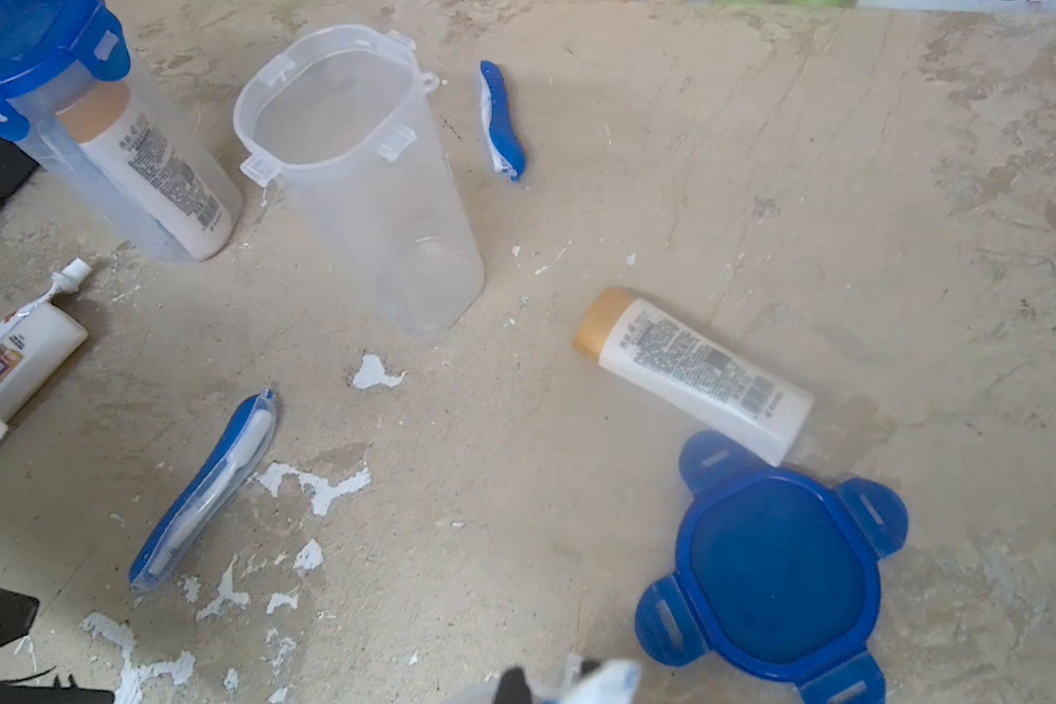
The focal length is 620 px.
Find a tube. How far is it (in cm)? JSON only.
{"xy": [633, 338], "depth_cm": 31.8}
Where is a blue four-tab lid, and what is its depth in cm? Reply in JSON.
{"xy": [43, 23], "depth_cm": 30.8}
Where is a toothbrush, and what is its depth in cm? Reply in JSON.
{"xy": [240, 450], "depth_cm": 33.6}
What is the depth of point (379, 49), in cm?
27.9
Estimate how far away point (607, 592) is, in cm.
28.9
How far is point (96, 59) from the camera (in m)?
0.311
